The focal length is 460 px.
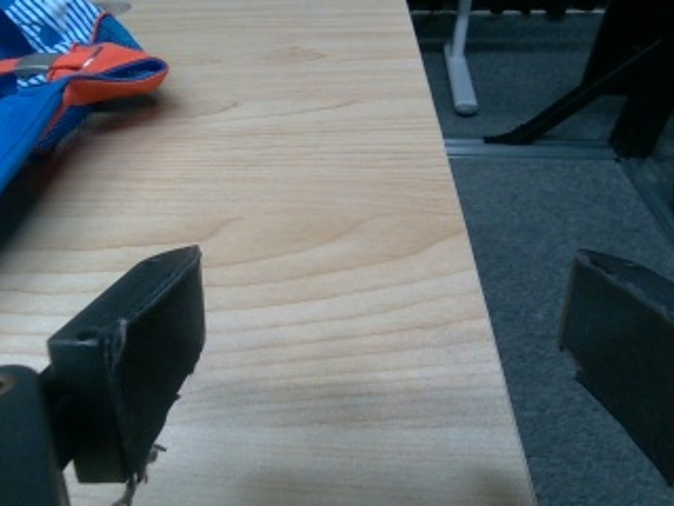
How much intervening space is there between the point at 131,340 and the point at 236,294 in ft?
0.309

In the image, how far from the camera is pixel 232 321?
15.0 centimetres

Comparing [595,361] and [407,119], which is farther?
[407,119]

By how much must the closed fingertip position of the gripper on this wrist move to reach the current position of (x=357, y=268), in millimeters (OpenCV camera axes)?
(-1, -1, 52)

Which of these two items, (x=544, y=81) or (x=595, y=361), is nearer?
(x=595, y=361)

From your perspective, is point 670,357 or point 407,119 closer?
point 670,357

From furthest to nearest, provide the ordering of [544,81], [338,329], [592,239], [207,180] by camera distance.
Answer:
[544,81]
[592,239]
[207,180]
[338,329]

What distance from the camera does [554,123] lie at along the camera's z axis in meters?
1.223

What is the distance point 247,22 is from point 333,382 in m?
0.307

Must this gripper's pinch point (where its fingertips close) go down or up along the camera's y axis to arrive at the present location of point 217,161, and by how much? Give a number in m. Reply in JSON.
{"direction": "up", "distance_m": 0.049}

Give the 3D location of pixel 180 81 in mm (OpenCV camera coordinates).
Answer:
(-95, -104, 277)

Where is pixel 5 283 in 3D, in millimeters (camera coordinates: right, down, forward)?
(-120, 11, 164)

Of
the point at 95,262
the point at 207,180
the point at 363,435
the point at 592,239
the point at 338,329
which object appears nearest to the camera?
the point at 363,435

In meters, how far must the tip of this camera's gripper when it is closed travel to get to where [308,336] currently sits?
0.042

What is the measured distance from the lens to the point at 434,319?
14.9cm

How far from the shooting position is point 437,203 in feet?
0.621

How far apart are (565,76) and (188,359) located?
1.812m

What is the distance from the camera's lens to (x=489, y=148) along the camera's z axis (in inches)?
50.25

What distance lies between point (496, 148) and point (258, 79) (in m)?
1.129

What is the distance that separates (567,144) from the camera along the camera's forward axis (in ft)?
4.205

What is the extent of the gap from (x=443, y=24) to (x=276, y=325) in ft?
6.779

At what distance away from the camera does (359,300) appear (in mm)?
155

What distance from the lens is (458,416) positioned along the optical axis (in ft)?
0.412

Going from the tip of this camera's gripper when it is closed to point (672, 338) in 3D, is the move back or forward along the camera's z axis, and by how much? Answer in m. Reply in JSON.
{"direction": "back", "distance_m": 0.046}

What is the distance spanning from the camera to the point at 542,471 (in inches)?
27.01

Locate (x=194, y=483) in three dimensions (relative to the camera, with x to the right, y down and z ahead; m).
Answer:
(-0.036, 0.058, 0.115)

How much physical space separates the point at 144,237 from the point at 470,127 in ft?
4.292
